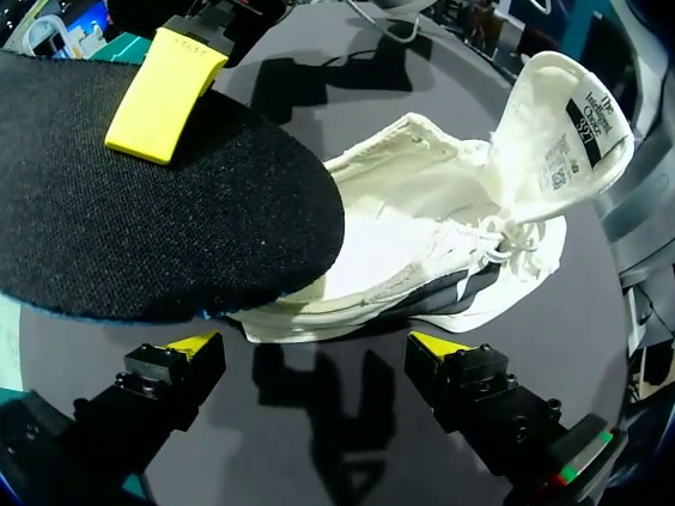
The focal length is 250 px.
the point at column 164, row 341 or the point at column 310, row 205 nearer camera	The point at column 310, row 205.
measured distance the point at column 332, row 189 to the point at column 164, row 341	19 centimetres.
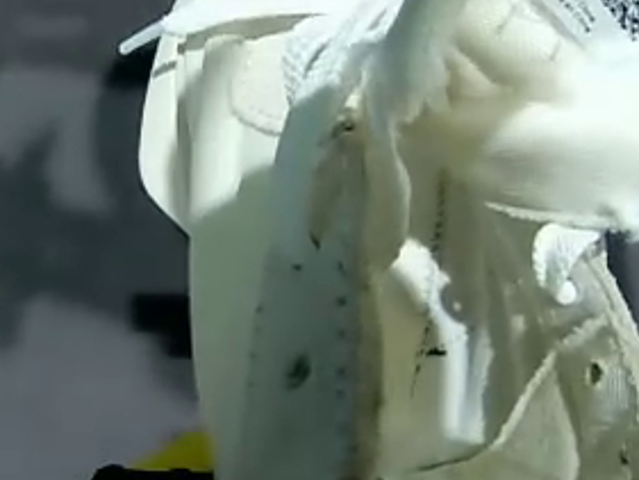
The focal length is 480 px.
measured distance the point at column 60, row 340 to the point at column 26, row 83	14 centimetres.
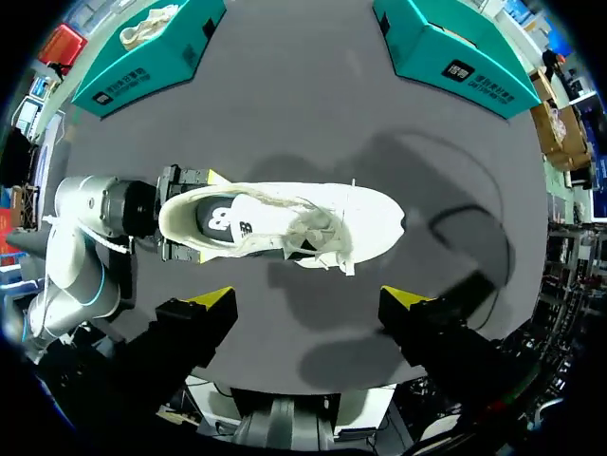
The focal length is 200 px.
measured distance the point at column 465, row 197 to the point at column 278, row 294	36 centimetres.
